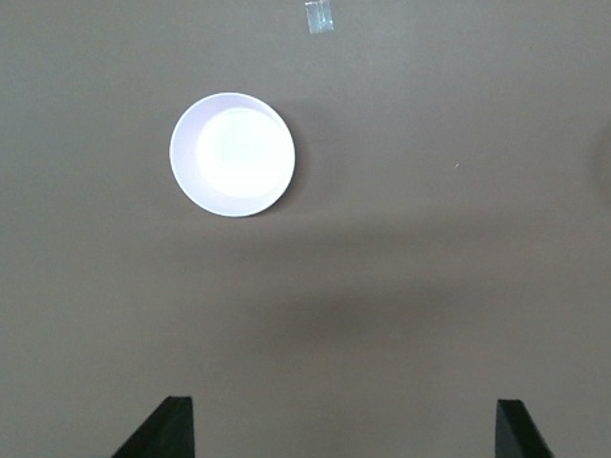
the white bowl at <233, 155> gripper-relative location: left 6 inches, up 4 inches, forward 15 inches
